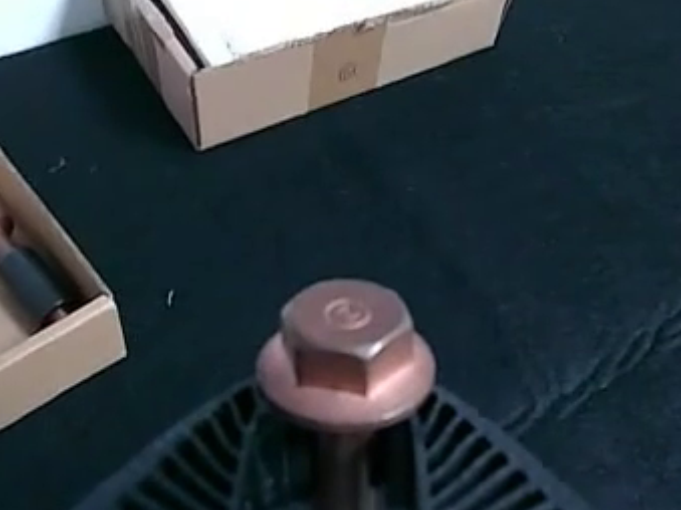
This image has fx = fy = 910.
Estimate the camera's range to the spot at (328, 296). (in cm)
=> 12 centimeters
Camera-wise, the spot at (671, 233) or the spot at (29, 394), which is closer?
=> the spot at (29, 394)
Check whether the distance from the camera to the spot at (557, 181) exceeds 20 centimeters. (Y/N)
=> Y
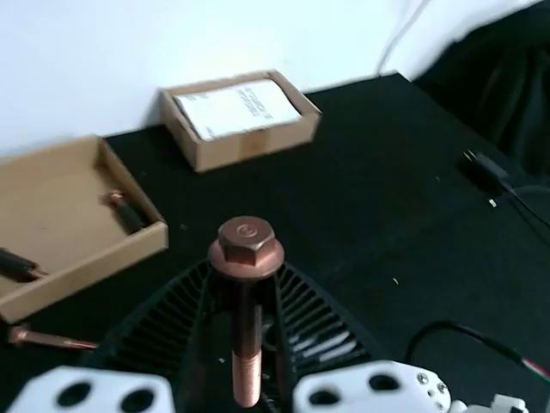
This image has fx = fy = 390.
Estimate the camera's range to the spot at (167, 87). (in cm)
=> 48 centimeters
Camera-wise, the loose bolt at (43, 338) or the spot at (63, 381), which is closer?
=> the spot at (63, 381)
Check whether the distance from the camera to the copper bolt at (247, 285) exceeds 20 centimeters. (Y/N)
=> N
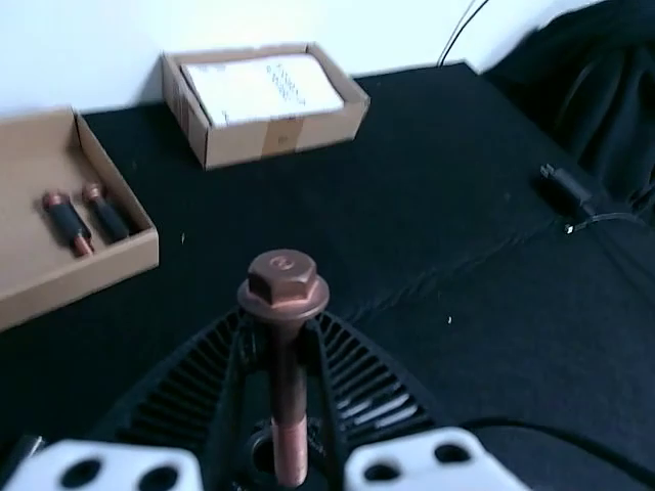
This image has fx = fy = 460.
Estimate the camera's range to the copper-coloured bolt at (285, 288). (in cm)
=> 11 centimeters
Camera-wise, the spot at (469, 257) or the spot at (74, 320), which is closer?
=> the spot at (74, 320)
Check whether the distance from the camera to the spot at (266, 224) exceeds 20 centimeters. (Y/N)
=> Y
